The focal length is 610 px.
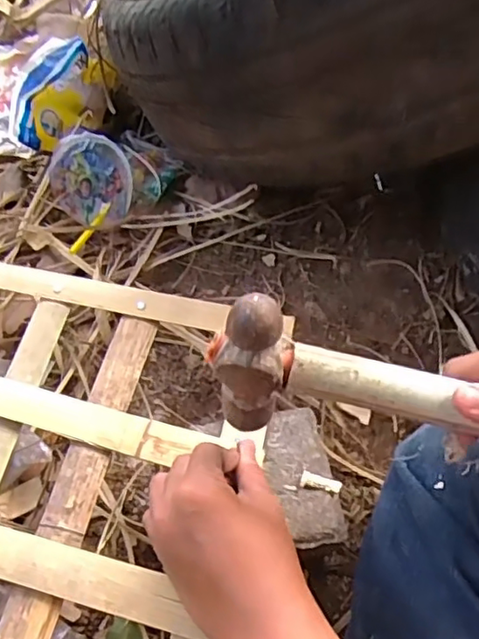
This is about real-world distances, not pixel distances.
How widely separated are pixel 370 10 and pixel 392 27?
0.02m

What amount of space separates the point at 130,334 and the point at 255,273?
0.18 meters

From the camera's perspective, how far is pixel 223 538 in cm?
31.9

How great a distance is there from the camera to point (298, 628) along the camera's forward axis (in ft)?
0.96

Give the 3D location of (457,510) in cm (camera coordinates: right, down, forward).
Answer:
(12.4, 10.9, 34.7)

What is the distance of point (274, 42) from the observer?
41.7 cm

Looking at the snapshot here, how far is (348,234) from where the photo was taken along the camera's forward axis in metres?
0.65

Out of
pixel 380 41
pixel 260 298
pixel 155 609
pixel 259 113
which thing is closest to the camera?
pixel 260 298

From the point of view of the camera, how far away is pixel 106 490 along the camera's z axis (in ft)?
1.52

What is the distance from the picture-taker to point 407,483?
37.0 centimetres

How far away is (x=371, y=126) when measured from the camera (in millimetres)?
438

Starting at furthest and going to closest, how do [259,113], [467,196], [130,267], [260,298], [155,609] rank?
1. [130,267]
2. [467,196]
3. [259,113]
4. [155,609]
5. [260,298]

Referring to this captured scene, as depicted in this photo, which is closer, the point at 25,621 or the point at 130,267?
the point at 25,621

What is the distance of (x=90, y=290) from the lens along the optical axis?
500 mm

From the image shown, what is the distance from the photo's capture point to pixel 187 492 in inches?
12.87

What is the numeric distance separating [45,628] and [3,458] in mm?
118

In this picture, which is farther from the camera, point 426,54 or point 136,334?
point 136,334

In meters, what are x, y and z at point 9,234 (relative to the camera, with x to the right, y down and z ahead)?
(-0.231, -0.085, 0.602)

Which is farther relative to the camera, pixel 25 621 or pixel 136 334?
pixel 136 334

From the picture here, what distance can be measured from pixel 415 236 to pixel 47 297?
14.59 inches

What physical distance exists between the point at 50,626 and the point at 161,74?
418 millimetres

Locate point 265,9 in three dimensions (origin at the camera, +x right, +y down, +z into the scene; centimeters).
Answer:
(1.6, -20.3, 40.7)

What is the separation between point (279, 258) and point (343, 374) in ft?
1.06
